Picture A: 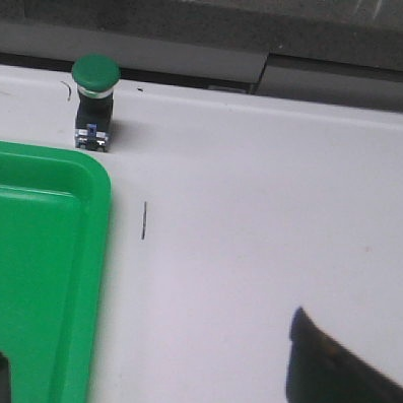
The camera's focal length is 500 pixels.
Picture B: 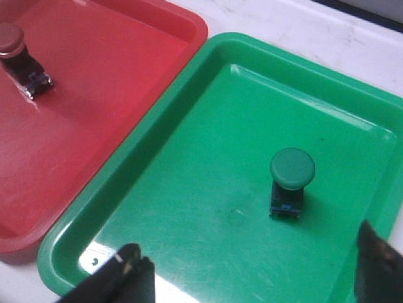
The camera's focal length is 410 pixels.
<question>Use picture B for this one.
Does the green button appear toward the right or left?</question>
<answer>right</answer>
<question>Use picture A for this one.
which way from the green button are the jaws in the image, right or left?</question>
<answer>right</answer>
